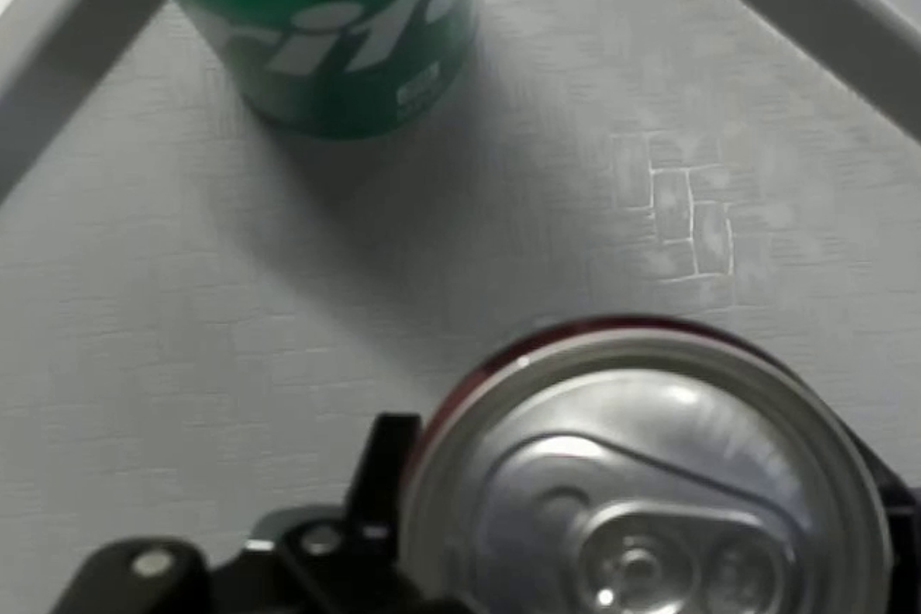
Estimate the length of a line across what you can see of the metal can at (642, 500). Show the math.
Physical span ~ 5.9 cm
Edges: (403, 495), (880, 506)
Apparent span = sqrt((880 - 403)**2 + (506 - 495)**2) = 477 px
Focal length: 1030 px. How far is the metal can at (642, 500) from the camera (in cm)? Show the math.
Distance from the camera = focal length * physical span / apparent span = 1030 * 5.9 / 477 = 12.7 cm
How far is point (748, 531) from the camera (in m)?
0.125
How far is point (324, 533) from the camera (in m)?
0.123
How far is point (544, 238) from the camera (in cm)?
23.7
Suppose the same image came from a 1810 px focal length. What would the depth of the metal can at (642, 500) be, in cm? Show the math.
Distance from the camera = focal length * physical span / apparent span = 1810 * 5.9 / 477 = 22.4 cm
